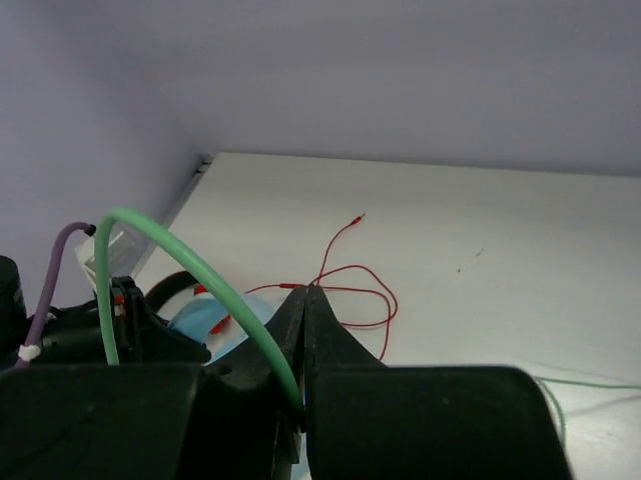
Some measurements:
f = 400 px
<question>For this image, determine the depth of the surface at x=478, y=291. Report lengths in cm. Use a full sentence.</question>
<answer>Measured from the camera, the surface at x=478, y=291 is 60.0 cm away.</answer>
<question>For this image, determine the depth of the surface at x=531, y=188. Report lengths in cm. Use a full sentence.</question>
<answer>Measured from the camera, the surface at x=531, y=188 is 67.9 cm away.</answer>
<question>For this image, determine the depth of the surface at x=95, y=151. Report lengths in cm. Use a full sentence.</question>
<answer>Measured from the camera, the surface at x=95, y=151 is 78.3 cm away.</answer>
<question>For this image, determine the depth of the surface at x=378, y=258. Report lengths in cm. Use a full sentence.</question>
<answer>Measured from the camera, the surface at x=378, y=258 is 68.4 cm away.</answer>
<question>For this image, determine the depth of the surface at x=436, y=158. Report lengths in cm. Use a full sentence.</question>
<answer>Measured from the camera, the surface at x=436, y=158 is 76.7 cm away.</answer>
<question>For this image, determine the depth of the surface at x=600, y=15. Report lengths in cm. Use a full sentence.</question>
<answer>Measured from the camera, the surface at x=600, y=15 is 48.3 cm away.</answer>
